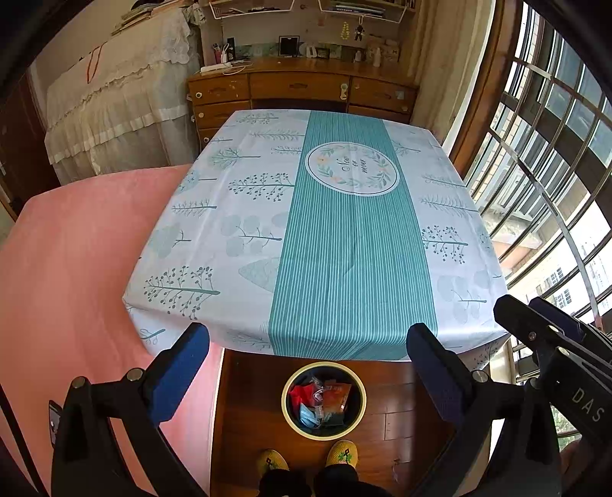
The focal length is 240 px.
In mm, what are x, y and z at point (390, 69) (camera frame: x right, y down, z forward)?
(512, -1135, 1004)

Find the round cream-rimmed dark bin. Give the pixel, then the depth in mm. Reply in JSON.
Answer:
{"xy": [293, 417], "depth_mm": 583}

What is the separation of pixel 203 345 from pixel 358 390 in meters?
0.63

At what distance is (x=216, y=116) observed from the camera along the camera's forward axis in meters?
1.04

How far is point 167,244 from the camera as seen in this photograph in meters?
0.34

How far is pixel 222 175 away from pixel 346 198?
25.2 cm

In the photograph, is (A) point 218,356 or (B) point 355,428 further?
(B) point 355,428

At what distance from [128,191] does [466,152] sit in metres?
1.38

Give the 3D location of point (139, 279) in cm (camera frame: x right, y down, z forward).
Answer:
(-26.0, 3.3, 30.4)

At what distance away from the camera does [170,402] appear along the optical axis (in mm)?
67

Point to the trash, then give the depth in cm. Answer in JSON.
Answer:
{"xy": [319, 401], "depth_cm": 65.7}

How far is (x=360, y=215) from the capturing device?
386 mm

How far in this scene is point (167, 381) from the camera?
0.07 metres

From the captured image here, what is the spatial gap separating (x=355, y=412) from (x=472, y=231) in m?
0.57

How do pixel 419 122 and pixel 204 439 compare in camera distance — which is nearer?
pixel 204 439

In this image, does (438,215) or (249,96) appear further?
(249,96)

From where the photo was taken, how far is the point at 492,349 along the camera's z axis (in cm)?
32.2

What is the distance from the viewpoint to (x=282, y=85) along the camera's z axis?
2.984 ft

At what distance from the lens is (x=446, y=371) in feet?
0.22
